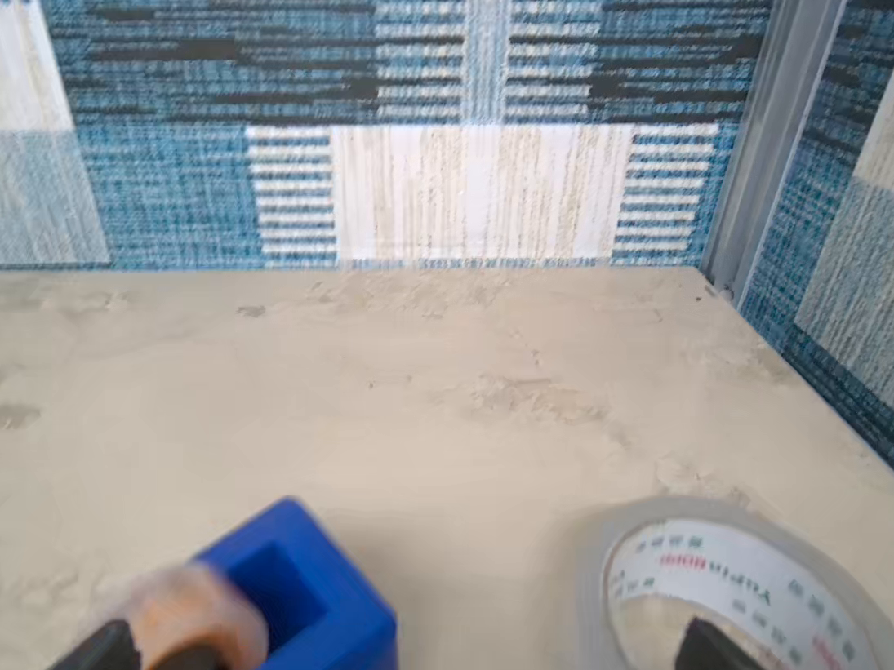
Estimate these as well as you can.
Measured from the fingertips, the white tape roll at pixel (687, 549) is 16 cm away.
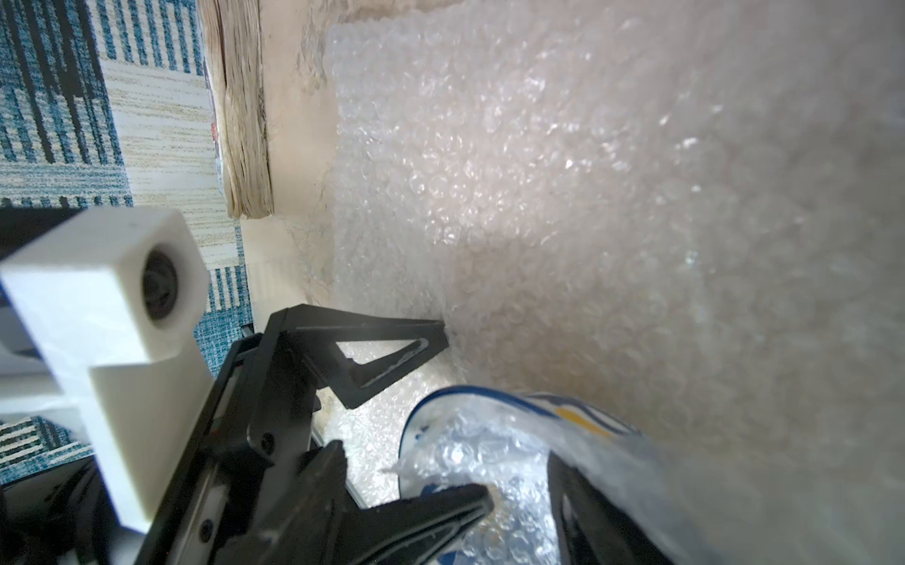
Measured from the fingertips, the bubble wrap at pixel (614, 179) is 10 cm away.
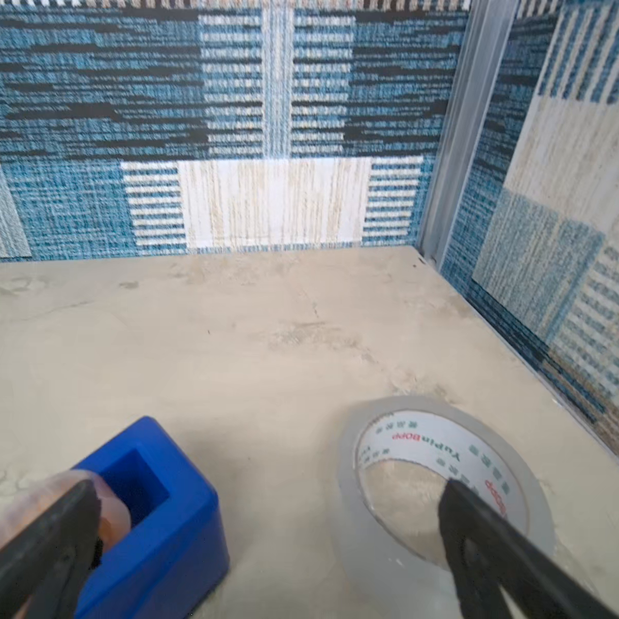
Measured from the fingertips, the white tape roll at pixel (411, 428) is 15 cm away.
